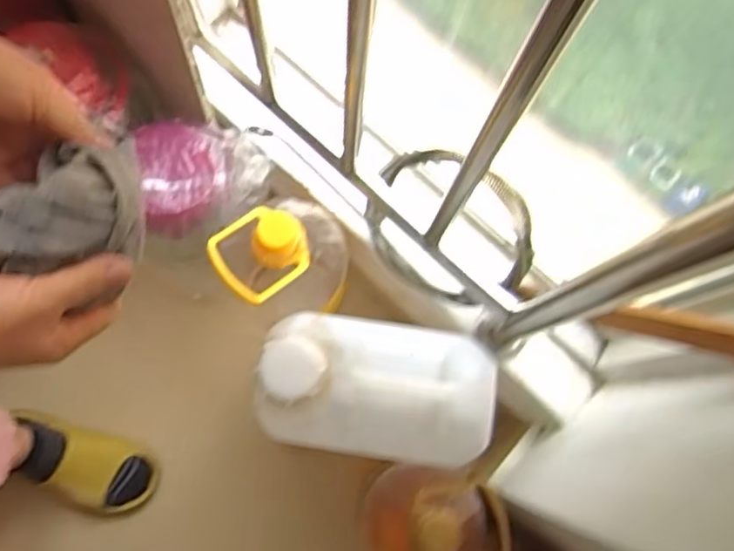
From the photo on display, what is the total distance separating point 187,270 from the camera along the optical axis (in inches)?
37.38

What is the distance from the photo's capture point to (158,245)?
814 millimetres

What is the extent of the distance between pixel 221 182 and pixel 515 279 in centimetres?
36.4

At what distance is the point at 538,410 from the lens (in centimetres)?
83.3

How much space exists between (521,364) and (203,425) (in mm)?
512

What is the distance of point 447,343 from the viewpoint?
2.432ft

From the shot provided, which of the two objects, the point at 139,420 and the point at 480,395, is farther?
the point at 139,420

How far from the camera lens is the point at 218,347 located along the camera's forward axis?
99.6cm

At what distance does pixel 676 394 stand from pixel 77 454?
2.469 ft

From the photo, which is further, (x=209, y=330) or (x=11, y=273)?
(x=209, y=330)

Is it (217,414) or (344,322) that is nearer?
(344,322)

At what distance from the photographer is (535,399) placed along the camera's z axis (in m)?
0.818

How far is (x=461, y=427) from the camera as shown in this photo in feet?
2.219

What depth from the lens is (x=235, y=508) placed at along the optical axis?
3.309 ft

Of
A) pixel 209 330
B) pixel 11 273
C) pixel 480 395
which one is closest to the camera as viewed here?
pixel 11 273

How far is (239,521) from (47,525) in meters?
0.290

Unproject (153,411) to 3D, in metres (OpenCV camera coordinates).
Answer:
(-0.335, 0.212, 1.014)

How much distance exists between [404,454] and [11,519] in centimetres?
65.5

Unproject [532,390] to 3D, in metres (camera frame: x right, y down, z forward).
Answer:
(0.204, 0.141, 0.809)

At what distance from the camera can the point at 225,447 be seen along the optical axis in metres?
1.019

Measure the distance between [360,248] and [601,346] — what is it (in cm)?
32.3

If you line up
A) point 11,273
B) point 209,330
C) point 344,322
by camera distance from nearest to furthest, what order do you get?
point 11,273 → point 344,322 → point 209,330

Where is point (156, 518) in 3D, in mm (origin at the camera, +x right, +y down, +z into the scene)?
(-327, 376, 1003)
